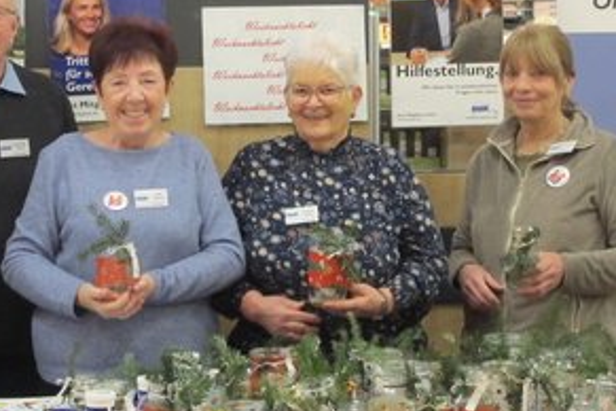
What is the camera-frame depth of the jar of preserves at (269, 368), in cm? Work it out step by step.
Edge pixels: (261, 347), (261, 395)
True span across the view ≈ 10.8 cm
Span in pixels = 395 - 347 = 48 px
Focal length ≈ 1380 px
Depth = focal length * true span / span in pixels = 1380 * 10.8 / 48 = 310.5 cm
